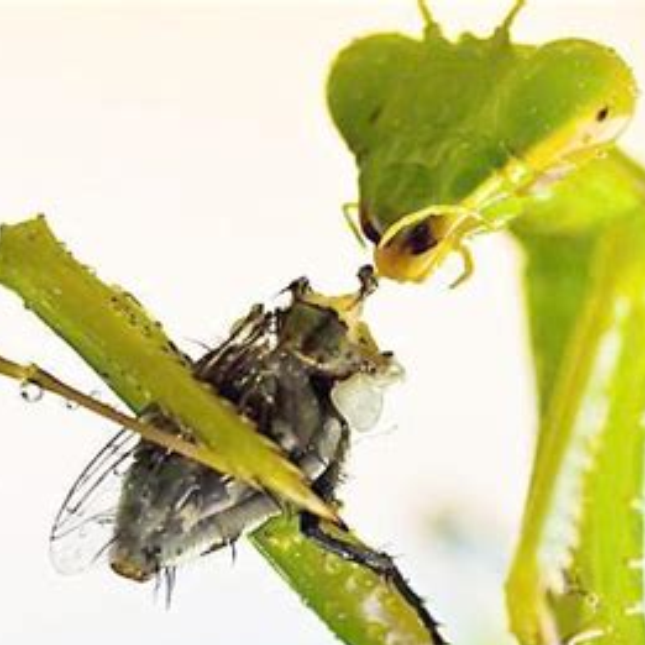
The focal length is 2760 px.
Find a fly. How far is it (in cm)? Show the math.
Pixel: (287, 406)
Opposite edges: (60, 569), (376, 347)
Apparent span = √((376 - 60)² + (569 - 347)²) = 386 px
Actual span ≈ 1.0 cm
Distance = focal length × actual span / apparent span = 2760 × 1.0 / 386 = 7.2 cm
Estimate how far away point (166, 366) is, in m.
0.071
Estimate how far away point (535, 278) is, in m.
0.094
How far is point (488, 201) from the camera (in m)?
0.080
